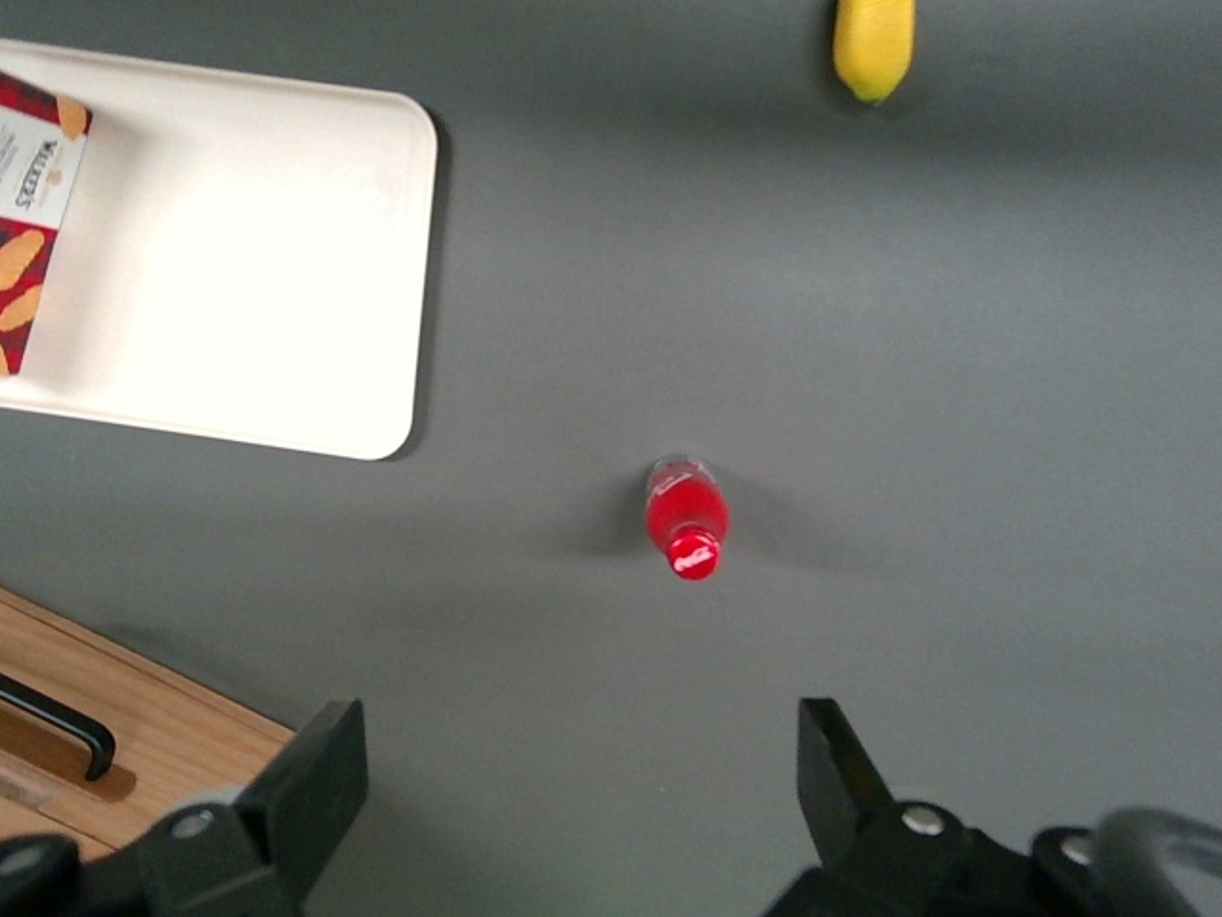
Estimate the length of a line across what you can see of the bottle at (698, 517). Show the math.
Physical size ≈ 4.9 cm
Opposite edges: (646, 517), (728, 517)
Size in the image = 728 - 646 = 82 px
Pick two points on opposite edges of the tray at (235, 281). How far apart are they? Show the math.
Physical size ≈ 27.0 cm
Opposite edges: (179, 429), (227, 74)
Size in the image = √((227 - 179)² + (429 - 74)²) = 358 px
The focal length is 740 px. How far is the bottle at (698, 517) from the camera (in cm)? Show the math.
Depth = focal length · physical size / size in the image = 740 · 4.9 / 82 = 44.2 cm
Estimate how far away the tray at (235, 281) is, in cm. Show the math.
Depth = focal length · physical size / size in the image = 740 · 27.0 / 358 = 55.8 cm
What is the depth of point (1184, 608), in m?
0.57
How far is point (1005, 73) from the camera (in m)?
0.52
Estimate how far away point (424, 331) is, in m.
0.56
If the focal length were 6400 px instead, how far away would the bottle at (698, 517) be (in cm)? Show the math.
Depth = focal length · physical size / size in the image = 6400 · 4.9 / 82 = 382.4 cm
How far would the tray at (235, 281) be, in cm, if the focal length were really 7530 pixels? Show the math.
Depth = focal length · physical size / size in the image = 7530 · 27.0 / 358 = 567.9 cm
